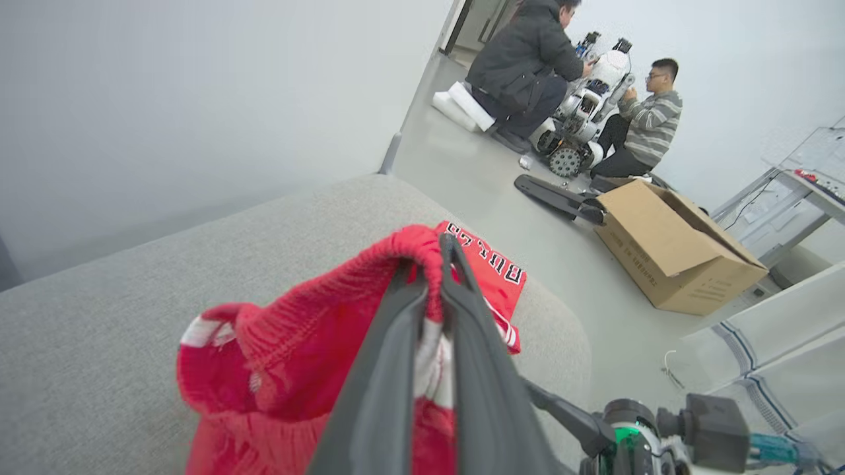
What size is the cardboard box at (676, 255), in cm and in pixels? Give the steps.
Physical size ≈ 88.7 cm
Endpoints: (608, 192), (727, 302)
Size in pixels = sqrt((727 - 608)^2 + (302 - 192)^2) = 162 px
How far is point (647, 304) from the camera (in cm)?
181.4
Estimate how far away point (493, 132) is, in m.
2.796
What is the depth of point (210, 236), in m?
0.365
